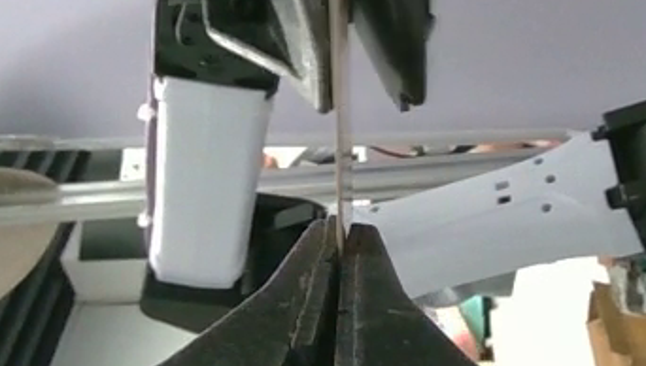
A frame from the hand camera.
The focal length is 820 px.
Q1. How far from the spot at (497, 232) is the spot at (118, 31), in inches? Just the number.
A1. 21.1

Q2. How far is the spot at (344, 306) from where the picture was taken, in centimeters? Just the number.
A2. 10.1

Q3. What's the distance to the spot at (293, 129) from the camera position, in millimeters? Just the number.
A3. 879

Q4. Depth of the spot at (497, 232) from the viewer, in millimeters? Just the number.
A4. 469

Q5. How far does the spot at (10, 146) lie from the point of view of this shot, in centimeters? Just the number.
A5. 100.7

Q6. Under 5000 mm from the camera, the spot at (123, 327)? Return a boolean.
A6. true

